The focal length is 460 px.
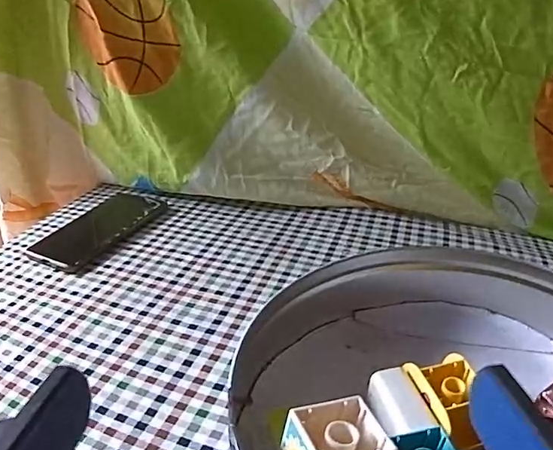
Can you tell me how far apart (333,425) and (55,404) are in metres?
0.110

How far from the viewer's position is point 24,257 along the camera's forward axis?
0.407 m

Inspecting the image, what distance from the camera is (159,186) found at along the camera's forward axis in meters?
0.530

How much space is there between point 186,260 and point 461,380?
0.270 metres

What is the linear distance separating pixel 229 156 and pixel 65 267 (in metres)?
0.215

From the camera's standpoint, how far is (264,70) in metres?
0.465

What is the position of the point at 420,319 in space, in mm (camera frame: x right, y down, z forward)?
(105, 69, 320)

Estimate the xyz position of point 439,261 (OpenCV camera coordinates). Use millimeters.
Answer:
(116, 25, 312)

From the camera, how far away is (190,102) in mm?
484

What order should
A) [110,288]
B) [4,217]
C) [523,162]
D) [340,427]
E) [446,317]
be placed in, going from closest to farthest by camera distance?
[340,427] → [446,317] → [110,288] → [523,162] → [4,217]

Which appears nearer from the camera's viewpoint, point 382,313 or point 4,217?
point 382,313

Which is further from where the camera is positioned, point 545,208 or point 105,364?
point 545,208

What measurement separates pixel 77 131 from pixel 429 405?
50.9 cm

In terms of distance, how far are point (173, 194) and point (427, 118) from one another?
310 mm

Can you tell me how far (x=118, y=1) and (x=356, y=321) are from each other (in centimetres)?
40.5

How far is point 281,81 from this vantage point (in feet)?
1.536

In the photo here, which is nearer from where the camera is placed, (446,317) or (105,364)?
(105,364)

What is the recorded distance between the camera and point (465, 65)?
0.403 m

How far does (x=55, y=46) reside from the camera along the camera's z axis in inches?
19.14

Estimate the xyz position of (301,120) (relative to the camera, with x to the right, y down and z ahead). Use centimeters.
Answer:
(2.6, -11.1, 48.2)

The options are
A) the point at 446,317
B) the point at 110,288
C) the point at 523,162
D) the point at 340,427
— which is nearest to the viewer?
the point at 340,427

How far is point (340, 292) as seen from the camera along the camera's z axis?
1.003 ft

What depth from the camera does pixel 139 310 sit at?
0.343 metres
